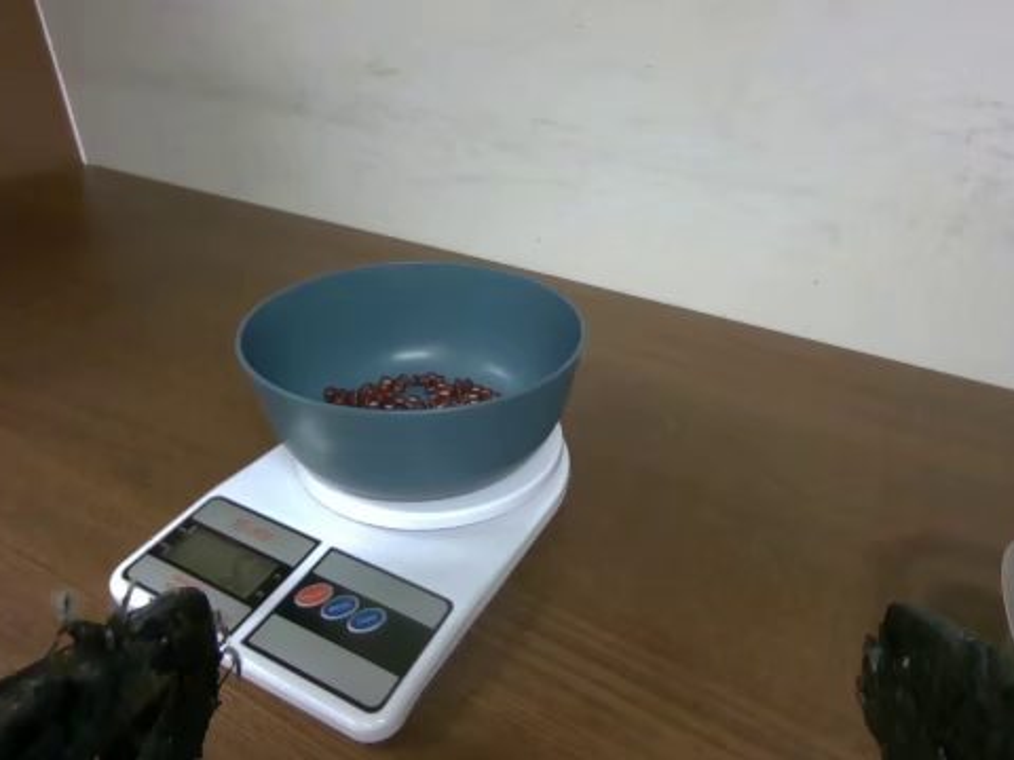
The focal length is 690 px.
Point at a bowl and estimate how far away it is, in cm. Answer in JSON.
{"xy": [457, 319], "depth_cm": 41.5}
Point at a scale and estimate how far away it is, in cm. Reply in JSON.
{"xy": [349, 581], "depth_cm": 30.0}
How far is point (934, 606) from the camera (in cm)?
33.9
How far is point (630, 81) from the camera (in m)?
0.582
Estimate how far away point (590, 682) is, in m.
0.288
